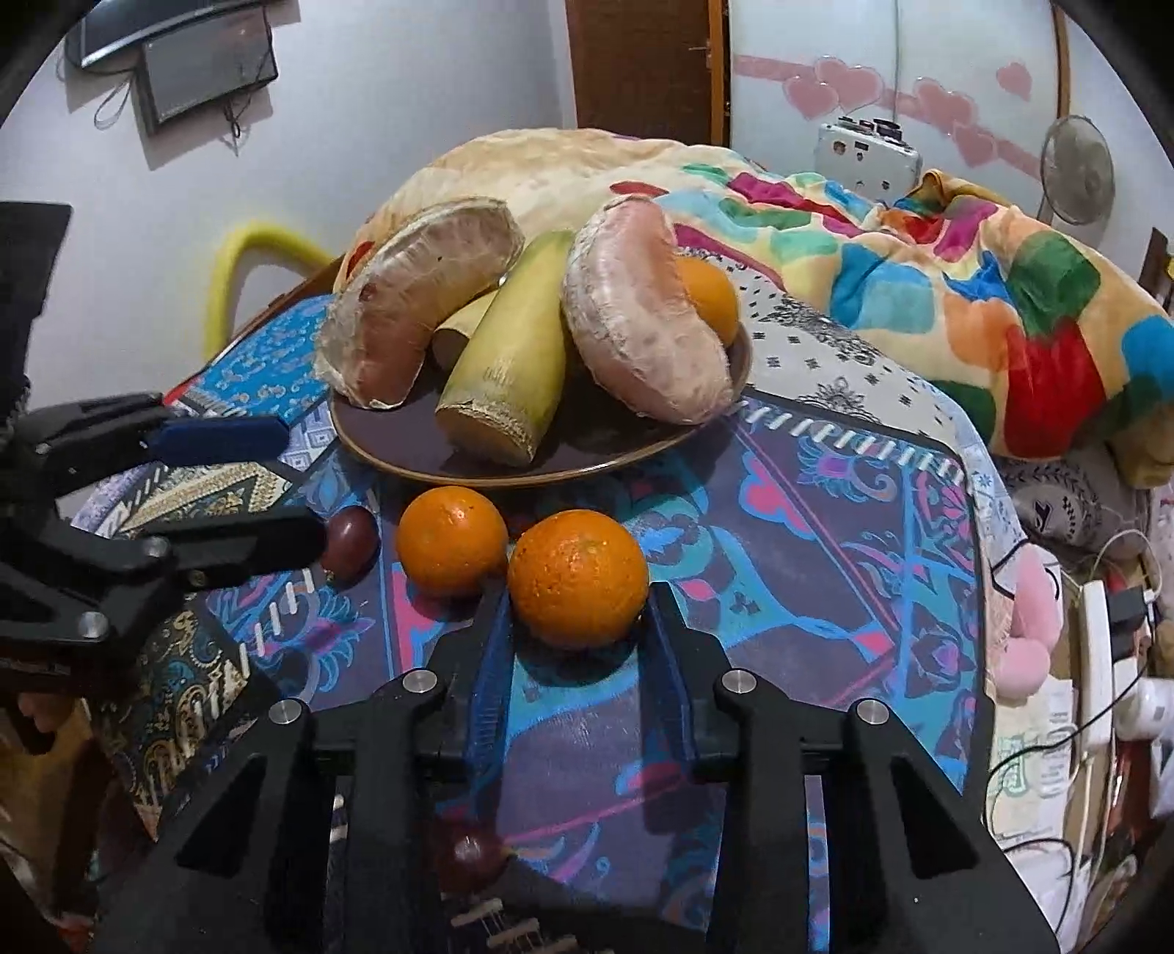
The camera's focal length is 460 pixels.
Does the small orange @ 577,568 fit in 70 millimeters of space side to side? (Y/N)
Y.
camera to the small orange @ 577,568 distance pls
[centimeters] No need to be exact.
It's about 10 centimeters away.
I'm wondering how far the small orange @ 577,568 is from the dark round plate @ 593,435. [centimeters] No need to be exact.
About 6 centimeters.
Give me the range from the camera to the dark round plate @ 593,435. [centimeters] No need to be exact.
Looks like 16 centimeters.
